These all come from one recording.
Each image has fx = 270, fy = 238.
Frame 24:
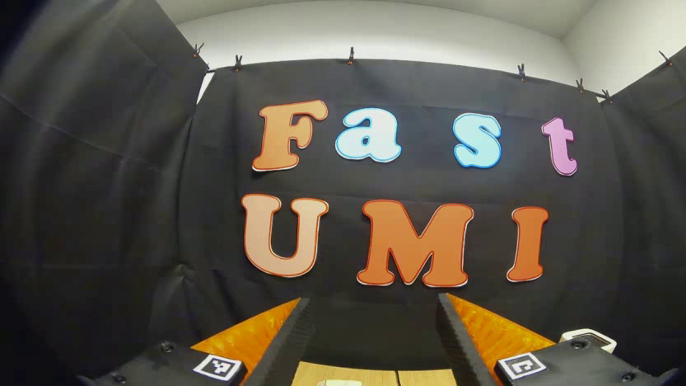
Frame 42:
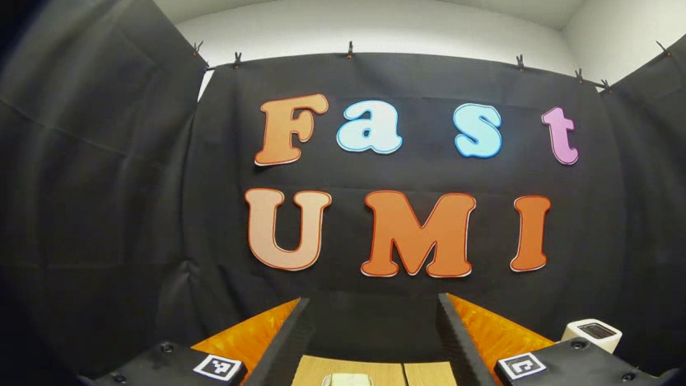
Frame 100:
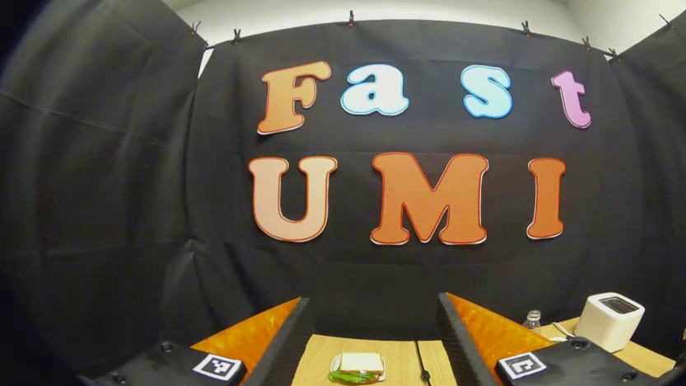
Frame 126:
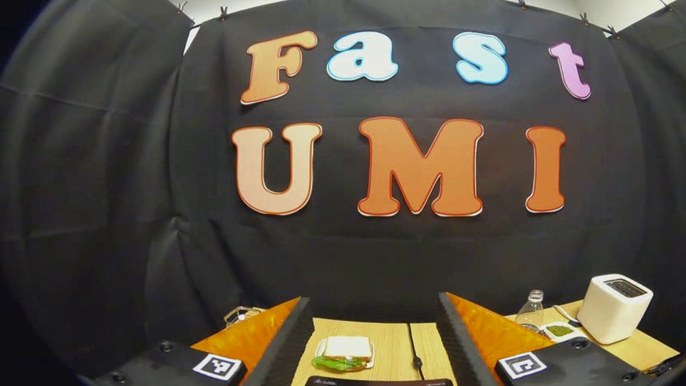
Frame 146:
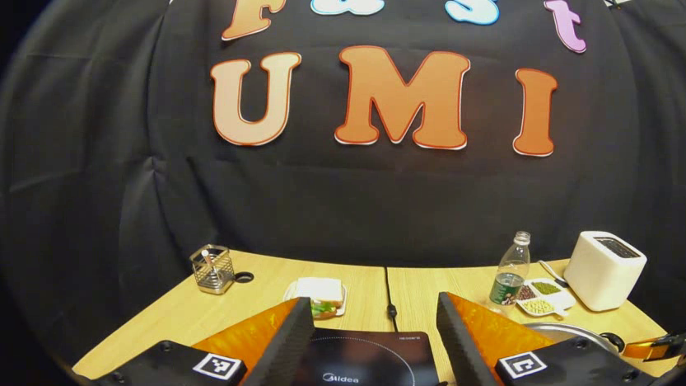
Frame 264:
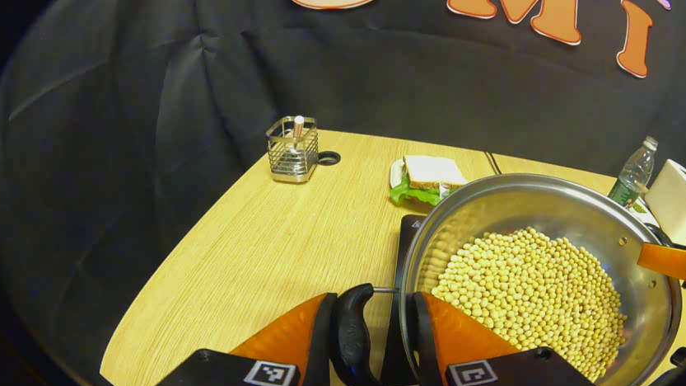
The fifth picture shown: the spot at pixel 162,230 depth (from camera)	74cm
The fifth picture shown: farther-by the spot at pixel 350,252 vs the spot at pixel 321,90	12cm
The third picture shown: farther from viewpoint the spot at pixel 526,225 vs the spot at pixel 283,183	the spot at pixel 283,183
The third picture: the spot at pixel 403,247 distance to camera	76cm
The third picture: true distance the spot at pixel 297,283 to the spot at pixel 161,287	49cm
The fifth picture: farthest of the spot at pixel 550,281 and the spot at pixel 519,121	the spot at pixel 519,121
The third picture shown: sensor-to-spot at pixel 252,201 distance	89cm
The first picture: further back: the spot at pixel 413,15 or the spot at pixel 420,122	the spot at pixel 413,15
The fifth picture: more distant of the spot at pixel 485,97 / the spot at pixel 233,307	the spot at pixel 485,97
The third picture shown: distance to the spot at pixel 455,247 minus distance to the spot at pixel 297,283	-12cm
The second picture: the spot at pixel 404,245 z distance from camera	79cm
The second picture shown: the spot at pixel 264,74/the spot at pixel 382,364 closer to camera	the spot at pixel 382,364
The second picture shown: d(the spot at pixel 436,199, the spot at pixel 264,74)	107cm
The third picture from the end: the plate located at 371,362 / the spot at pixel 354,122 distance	73cm
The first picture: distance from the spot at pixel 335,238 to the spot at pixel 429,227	30cm
